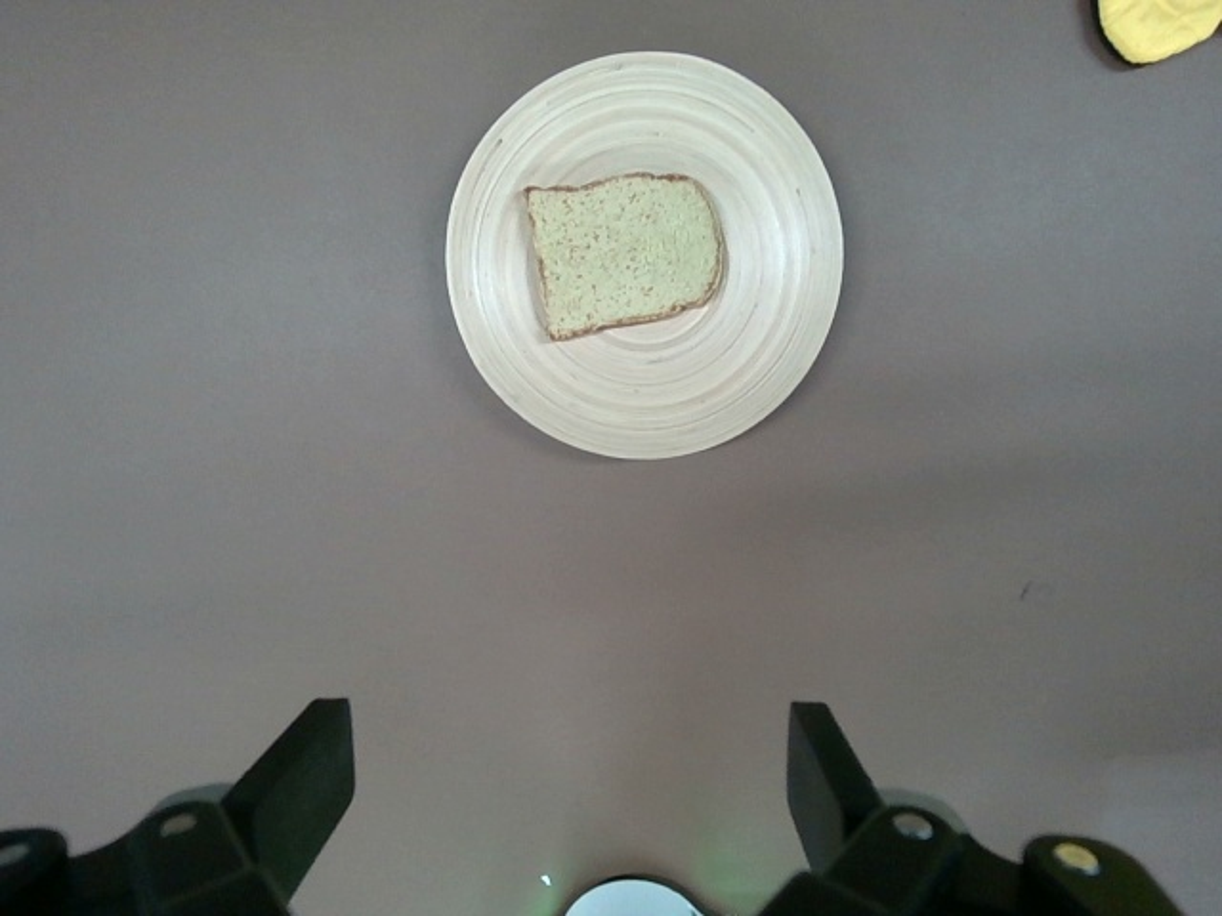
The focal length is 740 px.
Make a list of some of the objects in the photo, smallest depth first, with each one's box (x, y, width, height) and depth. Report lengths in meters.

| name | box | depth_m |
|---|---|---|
| bread slice | [525, 174, 201, 168] | 0.573 |
| white round plate | [447, 52, 397, 406] | 0.597 |

